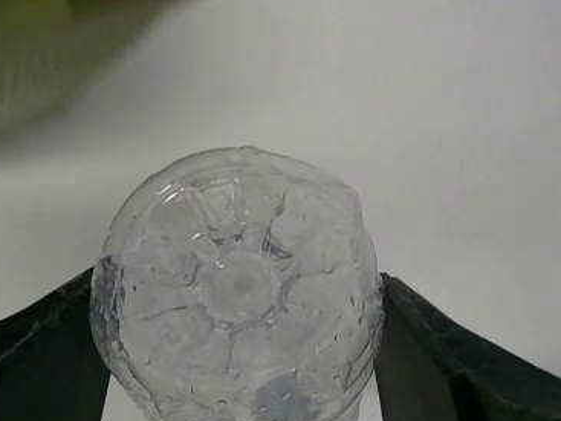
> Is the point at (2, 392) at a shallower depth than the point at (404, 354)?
yes
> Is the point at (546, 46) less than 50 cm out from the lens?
no
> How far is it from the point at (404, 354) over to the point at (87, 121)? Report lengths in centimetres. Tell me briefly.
About 39.6 cm, straight-line.
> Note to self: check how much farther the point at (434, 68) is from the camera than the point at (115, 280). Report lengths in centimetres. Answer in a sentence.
It's 43.1 cm deeper.
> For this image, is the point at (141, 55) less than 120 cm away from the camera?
yes
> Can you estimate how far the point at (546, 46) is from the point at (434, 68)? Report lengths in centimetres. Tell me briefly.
About 17.3 cm apart.
